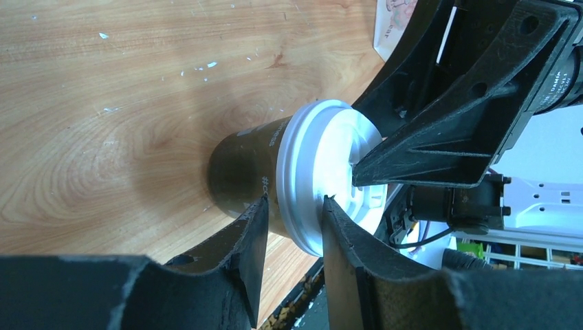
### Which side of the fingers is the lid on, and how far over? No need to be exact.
Right 2 cm.

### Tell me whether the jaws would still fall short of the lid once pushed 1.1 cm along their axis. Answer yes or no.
Yes.

